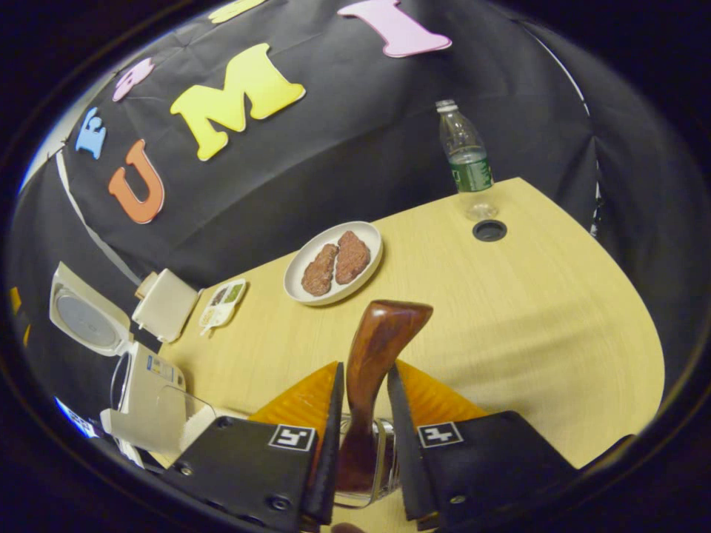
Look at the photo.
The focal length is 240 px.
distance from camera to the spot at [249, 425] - 6 cm
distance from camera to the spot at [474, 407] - 8 cm
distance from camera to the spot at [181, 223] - 61 cm
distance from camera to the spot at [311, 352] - 30 cm
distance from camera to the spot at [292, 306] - 40 cm
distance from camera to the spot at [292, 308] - 40 cm
